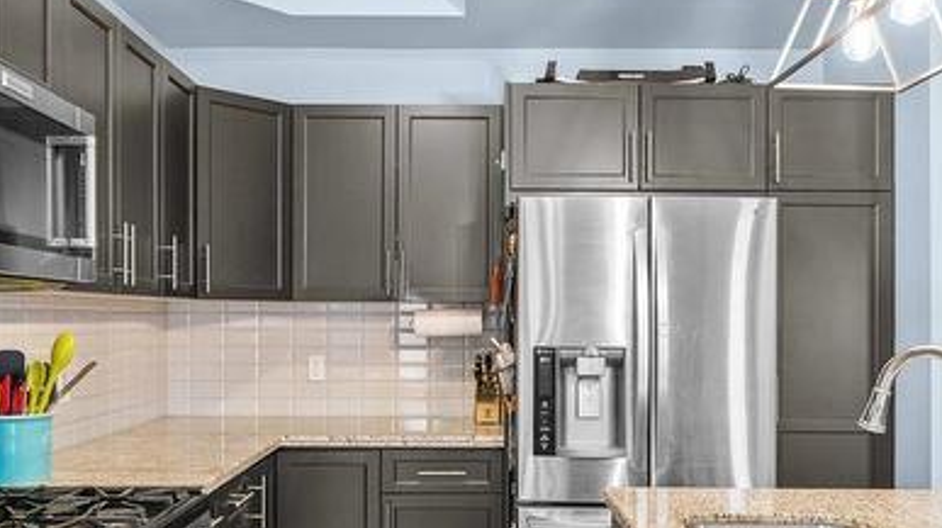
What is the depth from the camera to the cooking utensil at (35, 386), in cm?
237.9
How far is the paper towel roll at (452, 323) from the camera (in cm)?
380.5
